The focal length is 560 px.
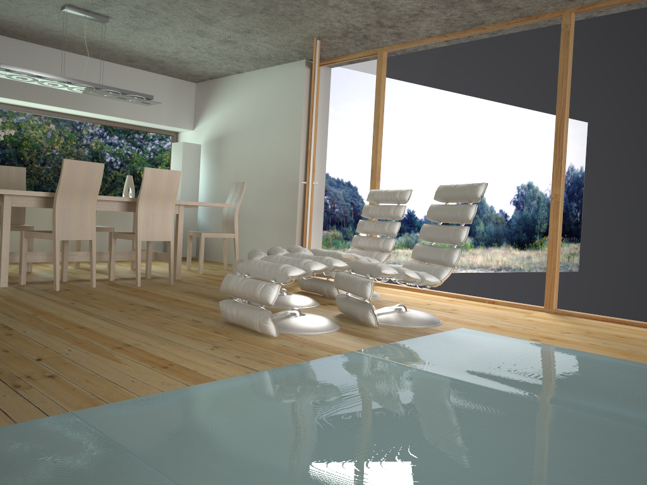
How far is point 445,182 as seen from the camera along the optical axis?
5.24 m

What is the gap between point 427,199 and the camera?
17.6ft

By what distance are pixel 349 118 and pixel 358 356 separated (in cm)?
1966

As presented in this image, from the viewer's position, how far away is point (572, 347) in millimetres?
3269

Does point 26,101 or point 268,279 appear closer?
point 268,279

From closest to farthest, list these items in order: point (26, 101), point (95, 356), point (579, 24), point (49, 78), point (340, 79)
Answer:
point (95, 356), point (579, 24), point (49, 78), point (26, 101), point (340, 79)

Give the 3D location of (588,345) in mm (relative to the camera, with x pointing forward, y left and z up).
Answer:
(3349, -1585, -714)

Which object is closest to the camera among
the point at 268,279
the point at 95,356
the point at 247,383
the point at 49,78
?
the point at 247,383

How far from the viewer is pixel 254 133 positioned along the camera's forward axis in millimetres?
6941

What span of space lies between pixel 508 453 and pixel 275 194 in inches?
204

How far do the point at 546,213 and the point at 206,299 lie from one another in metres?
2.82

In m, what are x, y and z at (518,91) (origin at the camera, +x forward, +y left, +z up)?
(4.78, -1.66, 1.14)

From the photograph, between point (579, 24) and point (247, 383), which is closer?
point (247, 383)

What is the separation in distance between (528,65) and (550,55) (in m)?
0.19

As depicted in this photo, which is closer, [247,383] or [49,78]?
[247,383]

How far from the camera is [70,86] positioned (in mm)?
5076

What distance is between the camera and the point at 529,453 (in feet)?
5.57

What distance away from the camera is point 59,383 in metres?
2.12

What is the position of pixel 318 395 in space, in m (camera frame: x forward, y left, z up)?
(2.14, 0.02, -0.65)

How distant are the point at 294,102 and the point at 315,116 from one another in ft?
3.34

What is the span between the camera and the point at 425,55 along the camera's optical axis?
5.43 meters

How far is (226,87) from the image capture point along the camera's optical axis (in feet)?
24.2

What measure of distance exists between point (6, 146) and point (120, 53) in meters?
1.72
